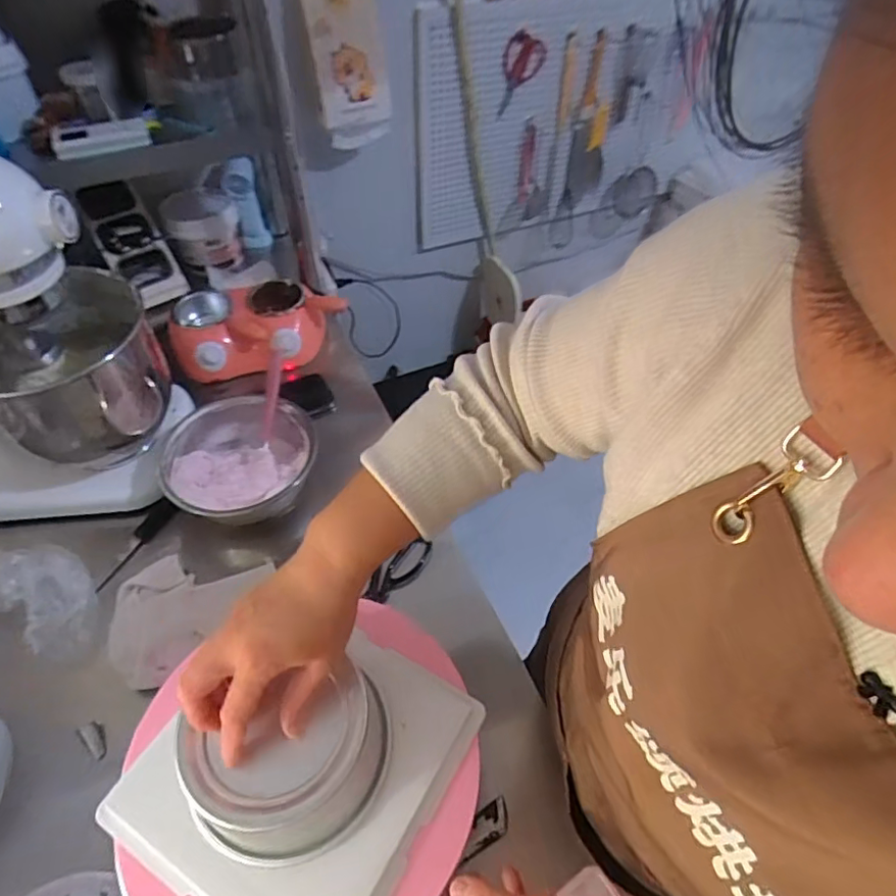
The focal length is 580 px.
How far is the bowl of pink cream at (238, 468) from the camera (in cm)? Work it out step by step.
Edge pixels: (160, 461), (314, 461)
Physical span: about 21.1 cm
Span in pixels = 314 - 160 = 154 px
Distance = focal length * physical span / span in pixels = 580 * 21.1 / 154 = 79.5 cm
